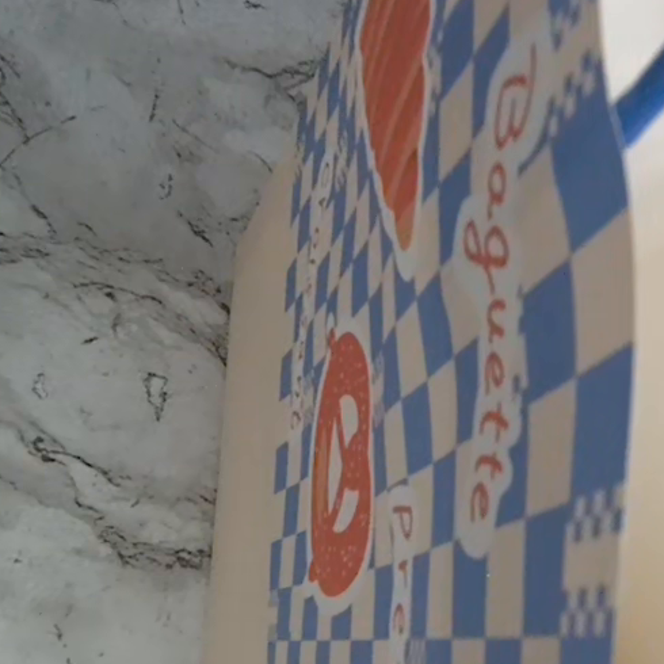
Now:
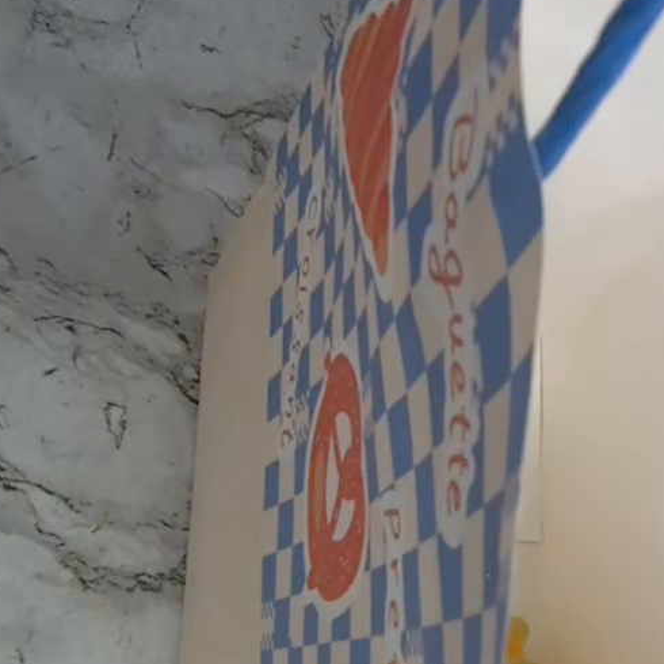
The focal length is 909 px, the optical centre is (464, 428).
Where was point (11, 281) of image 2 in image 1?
[50, 245]
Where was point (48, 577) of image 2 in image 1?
[86, 552]
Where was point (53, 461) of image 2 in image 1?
[93, 432]
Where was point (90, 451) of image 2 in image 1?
[130, 423]
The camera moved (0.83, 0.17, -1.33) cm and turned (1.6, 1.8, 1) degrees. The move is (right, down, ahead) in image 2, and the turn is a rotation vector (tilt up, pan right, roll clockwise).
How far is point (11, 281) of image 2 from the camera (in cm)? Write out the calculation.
In image 1: (50, 245)
Lens distortion: small, but non-square pixels can throw off triangulation
Depth by eye ~ 32.3 cm
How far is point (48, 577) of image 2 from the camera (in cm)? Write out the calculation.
In image 1: (86, 552)
Lens distortion: small, but non-square pixels can throw off triangulation
Depth by eye ~ 30.9 cm
